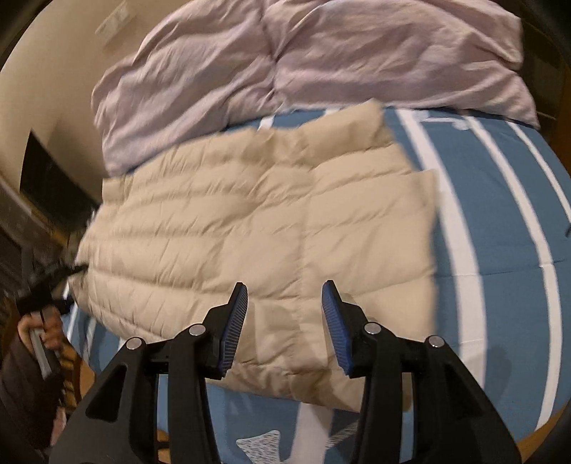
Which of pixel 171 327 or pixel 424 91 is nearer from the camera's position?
pixel 171 327

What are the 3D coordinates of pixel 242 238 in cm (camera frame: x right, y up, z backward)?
(-3.4, -0.6, -17.1)

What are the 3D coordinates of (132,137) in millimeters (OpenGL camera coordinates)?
(-425, 260, -460)

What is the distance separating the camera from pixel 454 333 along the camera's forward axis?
129 millimetres

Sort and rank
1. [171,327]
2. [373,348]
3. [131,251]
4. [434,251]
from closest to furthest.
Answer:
[373,348]
[171,327]
[434,251]
[131,251]

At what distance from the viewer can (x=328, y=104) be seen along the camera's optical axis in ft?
1.181

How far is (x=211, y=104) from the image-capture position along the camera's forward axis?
386 millimetres

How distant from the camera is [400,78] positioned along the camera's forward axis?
0.878ft

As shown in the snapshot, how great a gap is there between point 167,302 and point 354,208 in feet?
0.558

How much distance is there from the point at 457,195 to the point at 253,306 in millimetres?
245

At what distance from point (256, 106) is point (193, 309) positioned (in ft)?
1.290

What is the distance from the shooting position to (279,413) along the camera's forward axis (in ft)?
0.455

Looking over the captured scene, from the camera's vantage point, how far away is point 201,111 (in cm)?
40.1

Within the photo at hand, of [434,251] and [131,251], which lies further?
[131,251]

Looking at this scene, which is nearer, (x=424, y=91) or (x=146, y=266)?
(x=146, y=266)

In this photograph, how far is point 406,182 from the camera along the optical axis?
0.489 feet

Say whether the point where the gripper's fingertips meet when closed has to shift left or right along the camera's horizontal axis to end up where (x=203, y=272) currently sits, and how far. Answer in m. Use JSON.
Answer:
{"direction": "left", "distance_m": 0.066}

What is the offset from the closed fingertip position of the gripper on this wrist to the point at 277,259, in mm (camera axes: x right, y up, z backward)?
(-7, 17, -22)

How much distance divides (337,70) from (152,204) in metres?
0.363

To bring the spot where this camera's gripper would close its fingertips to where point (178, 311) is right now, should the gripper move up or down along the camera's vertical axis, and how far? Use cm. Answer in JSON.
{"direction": "down", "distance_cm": 2.8}

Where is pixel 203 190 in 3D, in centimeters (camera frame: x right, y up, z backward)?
(-8.1, 4.0, -20.2)

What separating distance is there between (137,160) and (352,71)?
0.579 m

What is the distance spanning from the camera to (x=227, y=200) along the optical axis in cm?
18.7

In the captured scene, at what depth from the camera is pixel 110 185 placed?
311 mm

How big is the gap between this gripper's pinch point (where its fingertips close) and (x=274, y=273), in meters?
0.021

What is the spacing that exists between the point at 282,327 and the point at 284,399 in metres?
0.085

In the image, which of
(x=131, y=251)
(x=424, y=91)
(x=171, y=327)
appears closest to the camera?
(x=171, y=327)
